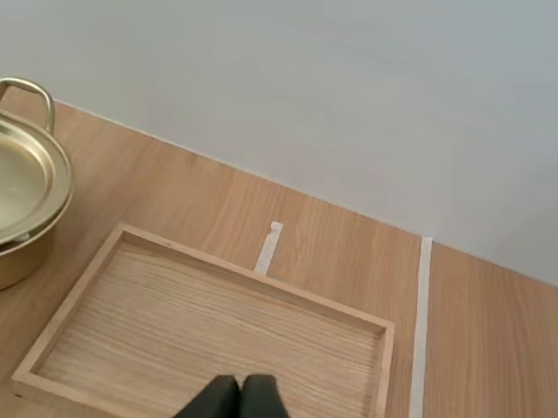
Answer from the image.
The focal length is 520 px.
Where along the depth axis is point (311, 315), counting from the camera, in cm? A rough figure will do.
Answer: It's 46 cm away.
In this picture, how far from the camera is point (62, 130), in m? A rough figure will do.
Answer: It's 0.56 m away.
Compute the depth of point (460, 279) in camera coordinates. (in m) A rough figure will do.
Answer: I'd estimate 0.55 m.
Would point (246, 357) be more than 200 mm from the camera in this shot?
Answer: Yes.
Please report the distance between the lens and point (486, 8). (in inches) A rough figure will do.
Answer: Roughly 16 in.
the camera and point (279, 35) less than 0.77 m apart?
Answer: Yes.
